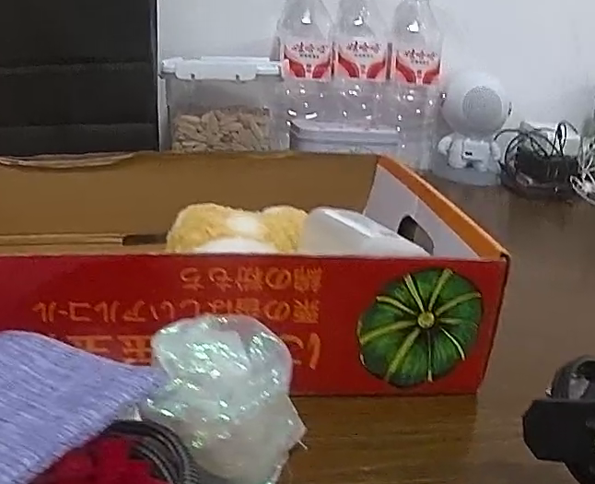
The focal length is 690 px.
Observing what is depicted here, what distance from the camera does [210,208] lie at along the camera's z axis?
14.97 inches

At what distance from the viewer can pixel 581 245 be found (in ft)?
1.955

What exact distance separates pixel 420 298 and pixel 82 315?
0.481ft

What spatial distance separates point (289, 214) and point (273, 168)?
11.2 cm

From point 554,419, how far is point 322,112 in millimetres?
607

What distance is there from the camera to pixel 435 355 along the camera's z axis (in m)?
0.312

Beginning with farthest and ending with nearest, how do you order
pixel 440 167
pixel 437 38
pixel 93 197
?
pixel 440 167, pixel 437 38, pixel 93 197

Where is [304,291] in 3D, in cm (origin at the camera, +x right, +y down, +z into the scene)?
(0.3, 2.1, 29.1)

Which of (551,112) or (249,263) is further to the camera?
(551,112)

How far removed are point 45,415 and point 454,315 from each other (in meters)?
0.188

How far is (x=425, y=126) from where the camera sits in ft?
2.600

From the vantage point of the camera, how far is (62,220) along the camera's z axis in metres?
0.494

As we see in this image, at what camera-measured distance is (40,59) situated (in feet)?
2.118

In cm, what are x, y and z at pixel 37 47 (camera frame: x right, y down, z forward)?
(-25.5, -20.4, 64.2)

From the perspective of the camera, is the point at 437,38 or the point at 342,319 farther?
the point at 437,38

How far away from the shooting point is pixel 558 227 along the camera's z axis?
64.3 cm

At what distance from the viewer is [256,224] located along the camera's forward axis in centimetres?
37.2

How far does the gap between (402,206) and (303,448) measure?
0.218 m

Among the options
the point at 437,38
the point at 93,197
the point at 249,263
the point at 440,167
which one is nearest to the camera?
the point at 249,263

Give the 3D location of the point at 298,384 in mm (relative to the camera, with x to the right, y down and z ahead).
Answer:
(1, 64, 308)

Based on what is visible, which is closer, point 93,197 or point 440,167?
point 93,197

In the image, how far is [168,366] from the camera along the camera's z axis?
0.749ft

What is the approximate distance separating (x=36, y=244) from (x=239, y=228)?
206 millimetres
